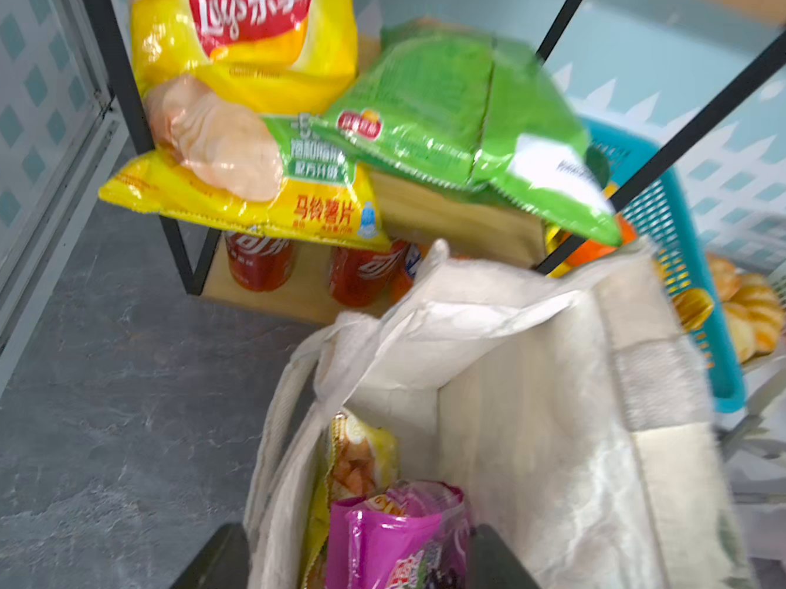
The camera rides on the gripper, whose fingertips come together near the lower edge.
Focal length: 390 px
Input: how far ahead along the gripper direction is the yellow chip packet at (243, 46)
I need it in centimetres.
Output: Close to 22 centimetres.
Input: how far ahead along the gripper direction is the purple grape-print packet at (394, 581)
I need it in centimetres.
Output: Close to 7 centimetres.
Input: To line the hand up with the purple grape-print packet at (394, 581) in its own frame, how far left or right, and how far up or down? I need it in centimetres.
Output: Shift 2 centimetres to the right and 13 centimetres down.
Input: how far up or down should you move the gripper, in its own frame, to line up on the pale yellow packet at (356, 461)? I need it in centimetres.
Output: The TCP, moving up or down in gripper coordinates to center on the pale yellow packet at (356, 461), needs to go 12 centimetres down.
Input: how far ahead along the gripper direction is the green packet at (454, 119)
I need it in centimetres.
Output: Close to 17 centimetres.
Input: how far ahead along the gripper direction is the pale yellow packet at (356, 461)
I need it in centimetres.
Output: Close to 15 centimetres.
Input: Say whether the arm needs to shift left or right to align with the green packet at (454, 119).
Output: Hmm, right.
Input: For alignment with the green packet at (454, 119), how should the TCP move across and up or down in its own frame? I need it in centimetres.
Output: To center the green packet at (454, 119) on the tool axis, the gripper moves 5 centimetres to the right and 9 centimetres up.
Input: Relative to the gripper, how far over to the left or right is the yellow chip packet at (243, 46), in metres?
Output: From here, 0.06 metres to the left.
